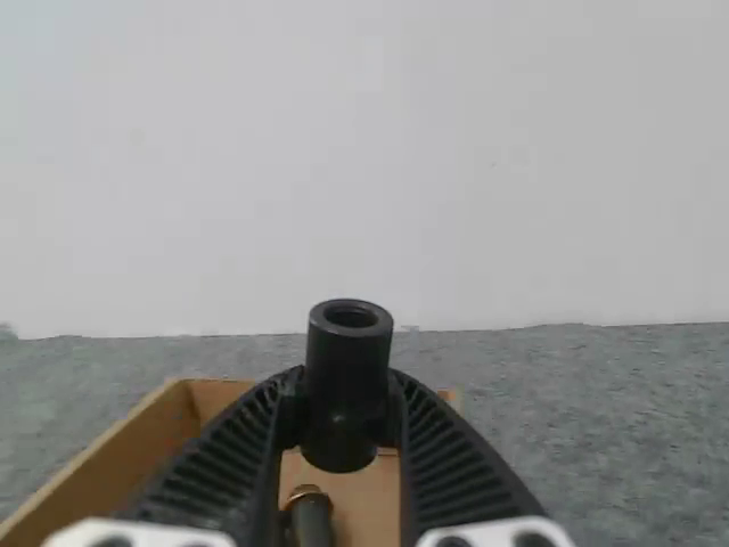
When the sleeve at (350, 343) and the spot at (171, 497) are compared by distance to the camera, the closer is the spot at (171, 497).
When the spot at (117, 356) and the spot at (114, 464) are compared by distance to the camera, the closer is the spot at (114, 464).
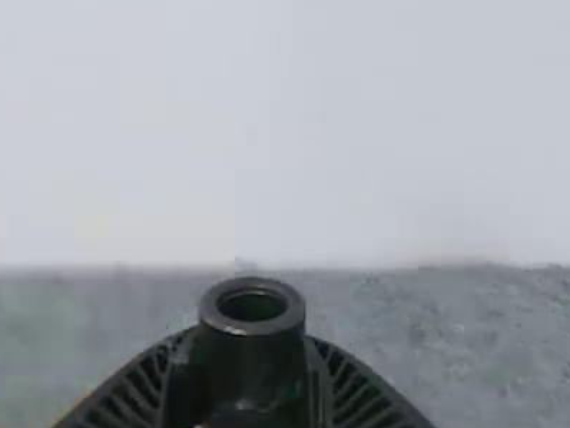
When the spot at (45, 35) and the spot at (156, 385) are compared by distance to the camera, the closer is the spot at (156, 385).
